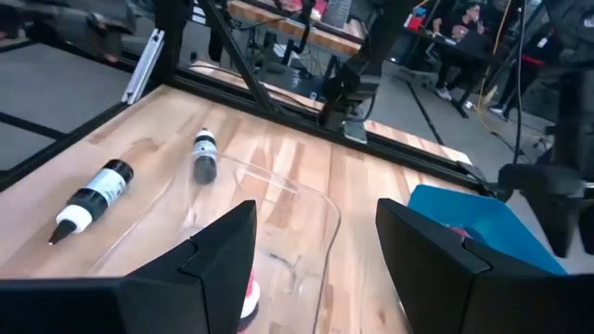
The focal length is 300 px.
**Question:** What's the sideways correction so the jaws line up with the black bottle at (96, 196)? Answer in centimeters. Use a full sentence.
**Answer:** The left-right offset of the black bottle at (96, 196) with respect to the end effector is 22.6 cm to the left.

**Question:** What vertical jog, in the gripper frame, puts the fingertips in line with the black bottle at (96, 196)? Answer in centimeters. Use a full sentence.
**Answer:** For the arm to point straight at the black bottle at (96, 196), its up/down shift in the end effector's frame is 8.9 cm down.

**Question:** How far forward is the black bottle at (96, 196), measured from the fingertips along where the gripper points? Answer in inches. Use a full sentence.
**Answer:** Along the tool axis, the black bottle at (96, 196) sits beyond the tool tip by 7.6 in.

